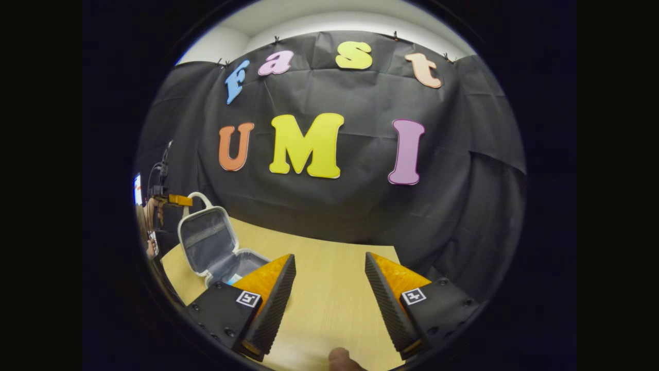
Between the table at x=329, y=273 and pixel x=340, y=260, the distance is 4.0 in.
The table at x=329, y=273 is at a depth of 24.1 in.
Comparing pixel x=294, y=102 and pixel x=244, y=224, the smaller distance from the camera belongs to pixel x=294, y=102.
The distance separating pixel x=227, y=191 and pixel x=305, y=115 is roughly 25.4 in.
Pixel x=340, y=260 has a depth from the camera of 27.4 in.
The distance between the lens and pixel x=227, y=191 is 34.2 in.
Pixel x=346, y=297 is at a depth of 19.3 in.
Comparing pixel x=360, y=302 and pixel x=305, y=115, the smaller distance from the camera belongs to pixel x=360, y=302.
